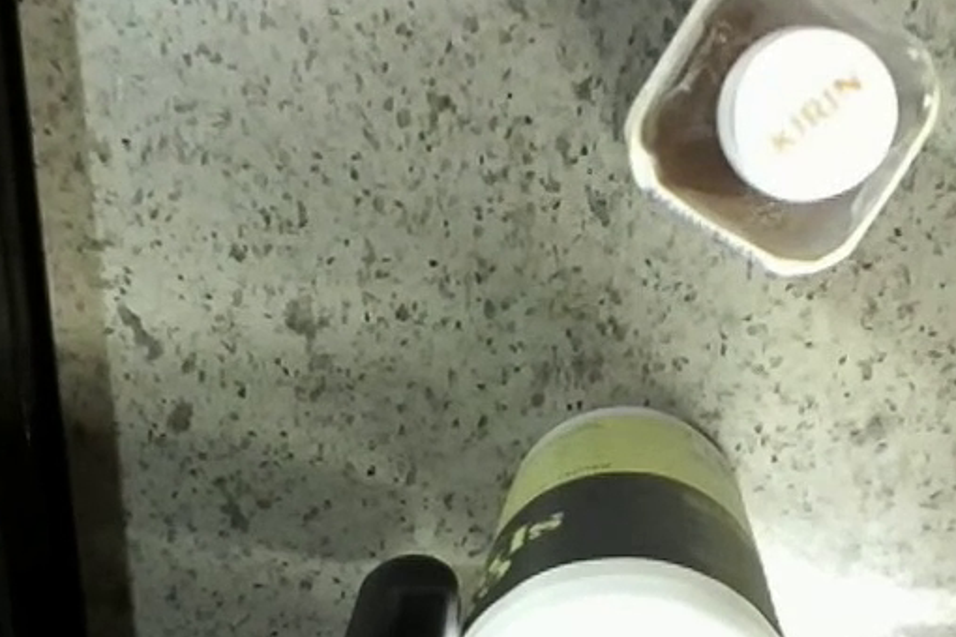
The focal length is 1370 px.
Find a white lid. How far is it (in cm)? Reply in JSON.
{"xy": [808, 90], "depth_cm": 24.6}
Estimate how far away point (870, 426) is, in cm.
48.1
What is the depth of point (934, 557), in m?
0.493
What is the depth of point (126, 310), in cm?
47.8
